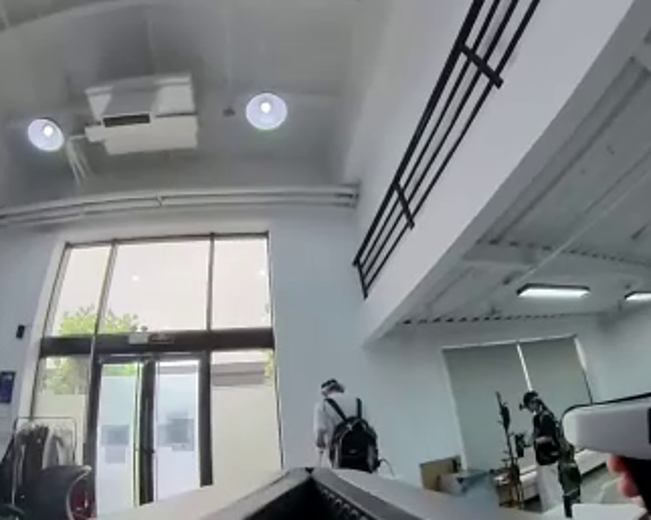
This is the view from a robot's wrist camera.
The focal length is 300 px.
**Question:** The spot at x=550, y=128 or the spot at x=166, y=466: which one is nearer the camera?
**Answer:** The spot at x=550, y=128

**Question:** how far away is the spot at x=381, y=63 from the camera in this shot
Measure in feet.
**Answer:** 12 feet

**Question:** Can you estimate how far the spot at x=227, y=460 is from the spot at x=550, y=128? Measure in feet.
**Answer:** 15 feet

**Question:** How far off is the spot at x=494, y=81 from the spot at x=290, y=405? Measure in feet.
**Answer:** 13 feet

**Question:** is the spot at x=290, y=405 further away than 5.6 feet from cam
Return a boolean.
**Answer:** True

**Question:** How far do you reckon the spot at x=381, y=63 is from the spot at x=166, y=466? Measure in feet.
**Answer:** 19 feet

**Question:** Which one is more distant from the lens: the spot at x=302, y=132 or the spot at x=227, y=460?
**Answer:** The spot at x=302, y=132

